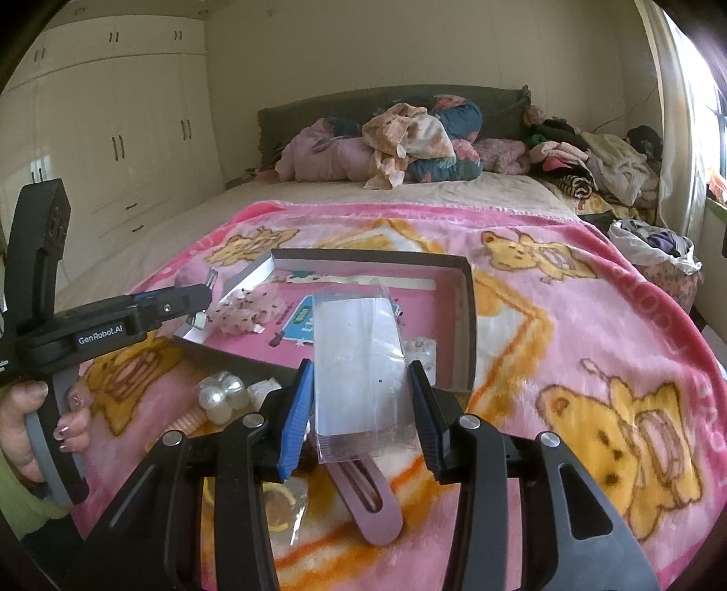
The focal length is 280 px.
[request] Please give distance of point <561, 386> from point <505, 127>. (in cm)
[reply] I get 190.7 cm.
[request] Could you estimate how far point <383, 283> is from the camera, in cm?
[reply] Its depth is about 37.5 cm.
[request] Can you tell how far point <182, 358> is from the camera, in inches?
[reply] Point <182, 358> sits about 11.1 in away.
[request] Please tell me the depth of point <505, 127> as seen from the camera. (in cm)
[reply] Somewhere near 142.5 cm.
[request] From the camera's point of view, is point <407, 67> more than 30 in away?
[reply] yes
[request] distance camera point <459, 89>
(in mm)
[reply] I'd estimate 1492 mm.
